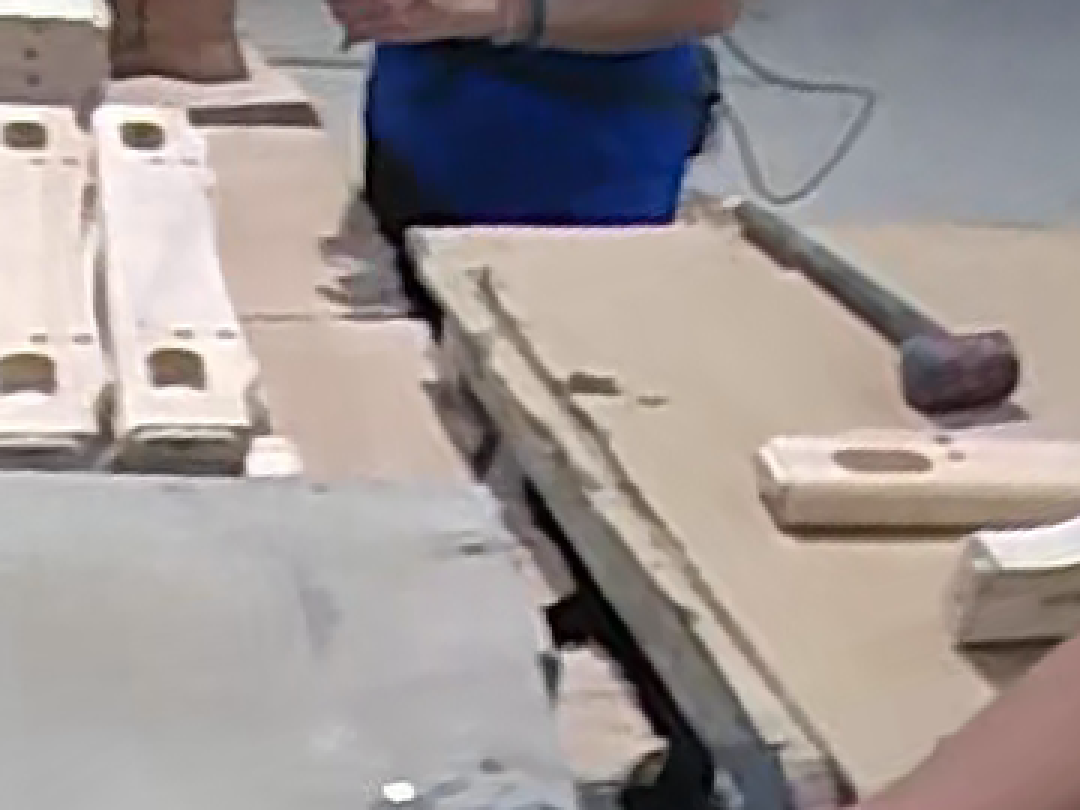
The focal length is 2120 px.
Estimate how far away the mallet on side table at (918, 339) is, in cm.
146.8
